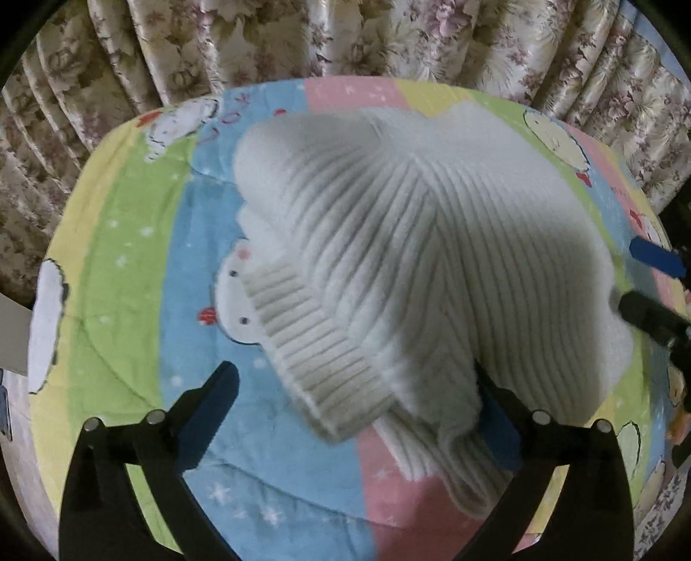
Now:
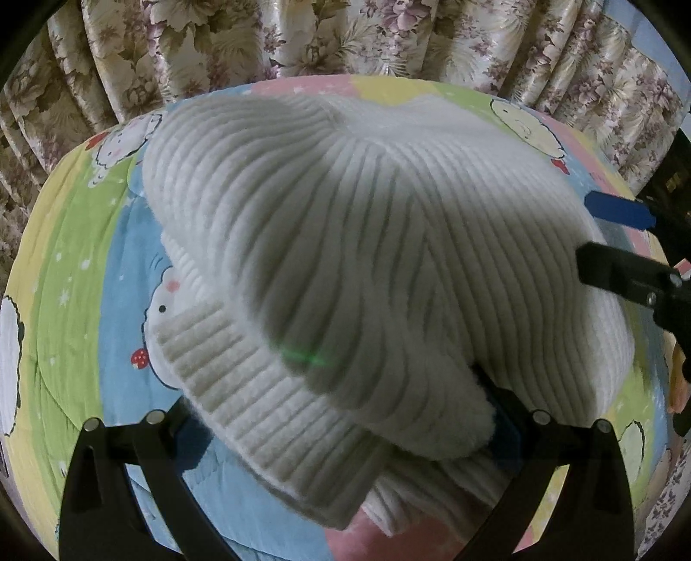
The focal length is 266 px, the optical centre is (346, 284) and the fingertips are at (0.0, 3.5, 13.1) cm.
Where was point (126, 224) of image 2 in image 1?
[192, 199]
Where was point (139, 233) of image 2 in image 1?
[207, 207]
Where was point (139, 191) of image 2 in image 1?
[203, 169]
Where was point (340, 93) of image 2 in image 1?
[388, 98]
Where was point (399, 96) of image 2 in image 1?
[439, 104]
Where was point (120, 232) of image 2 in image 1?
[186, 205]
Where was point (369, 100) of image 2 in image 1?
[413, 108]
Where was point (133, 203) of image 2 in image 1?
[197, 180]
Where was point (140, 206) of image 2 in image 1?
[206, 184]
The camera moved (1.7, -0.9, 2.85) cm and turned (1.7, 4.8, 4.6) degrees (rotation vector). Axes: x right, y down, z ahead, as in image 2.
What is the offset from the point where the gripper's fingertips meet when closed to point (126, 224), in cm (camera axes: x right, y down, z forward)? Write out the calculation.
In image 1: (192, 199)
Lens distortion: too large to triangulate
Depth ≈ 13.9 cm
Right of the camera ≈ -15.8 cm
Down from the camera ≈ -4.3 cm
Offset = (right, down, depth) - fingertips = (-15.8, -4.3, 13.9) - (0.0, 3.5, 13.1) = (-15.8, -7.8, 0.8) cm
Between the fingers? no
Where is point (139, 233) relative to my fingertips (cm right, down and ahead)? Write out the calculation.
In image 1: (207, 207)
Lens distortion: too large to triangulate
Depth ≈ 13.7 cm
Right of the camera ≈ -13.9 cm
Down from the camera ≈ -3.4 cm
Offset = (right, down, depth) - fingertips = (-13.9, -3.4, 13.7) - (0.0, 3.5, 13.1) = (-13.9, -6.9, 0.6) cm
Between the fingers? no
